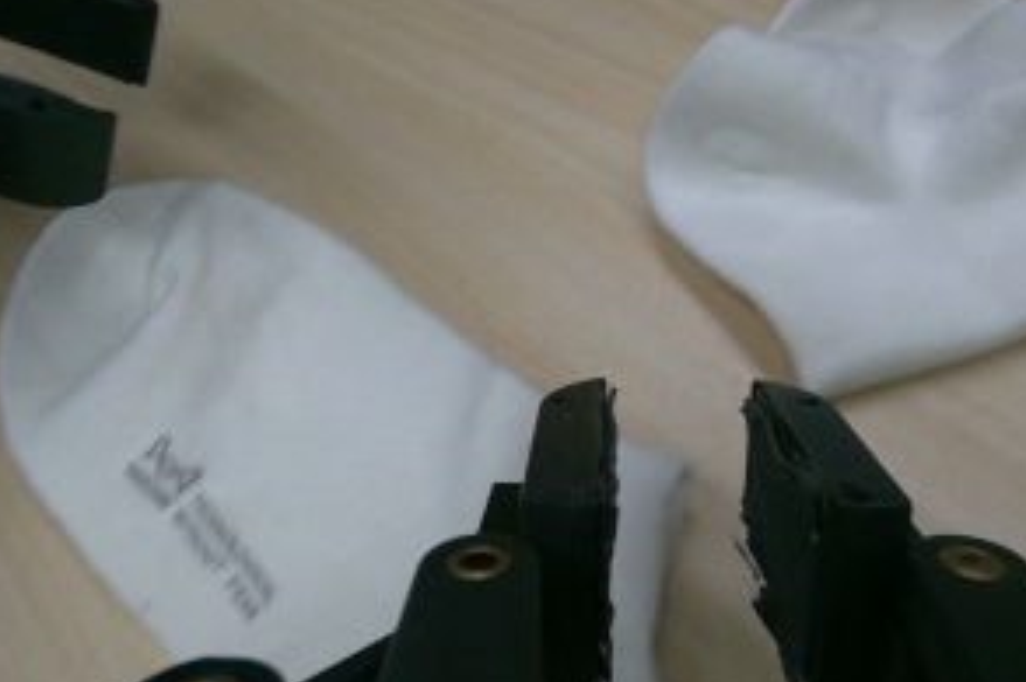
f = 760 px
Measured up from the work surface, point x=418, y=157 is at 0 centimeters.
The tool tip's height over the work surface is 3 centimeters.
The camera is 14 centimeters above the work surface.
